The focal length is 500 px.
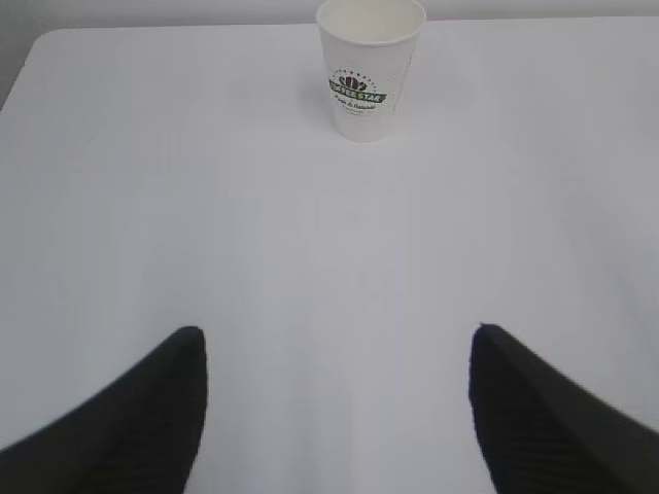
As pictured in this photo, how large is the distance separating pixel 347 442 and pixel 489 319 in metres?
0.14

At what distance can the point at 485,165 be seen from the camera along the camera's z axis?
1.610 feet

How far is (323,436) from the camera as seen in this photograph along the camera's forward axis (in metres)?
0.33

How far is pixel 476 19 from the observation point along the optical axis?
0.67 m

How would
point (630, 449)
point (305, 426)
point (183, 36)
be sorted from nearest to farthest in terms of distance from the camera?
point (630, 449) < point (305, 426) < point (183, 36)

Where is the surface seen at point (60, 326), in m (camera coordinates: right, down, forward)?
(-0.197, 0.071, 0.375)

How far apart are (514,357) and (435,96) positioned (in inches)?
19.42

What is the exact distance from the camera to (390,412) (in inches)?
13.39

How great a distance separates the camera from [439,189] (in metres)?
0.47

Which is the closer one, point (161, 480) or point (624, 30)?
point (161, 480)

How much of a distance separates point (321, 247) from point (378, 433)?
0.16 m

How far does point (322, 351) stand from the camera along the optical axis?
367 millimetres

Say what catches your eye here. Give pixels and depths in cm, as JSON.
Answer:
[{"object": "paper cup", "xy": [369, 69], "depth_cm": 42.6}]

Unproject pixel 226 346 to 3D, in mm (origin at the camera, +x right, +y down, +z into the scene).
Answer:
(-75, 84, 367)

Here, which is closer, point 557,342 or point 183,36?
point 557,342

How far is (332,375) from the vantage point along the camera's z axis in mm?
355

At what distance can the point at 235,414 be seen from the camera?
0.34 m

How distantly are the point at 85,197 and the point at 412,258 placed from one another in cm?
29.2
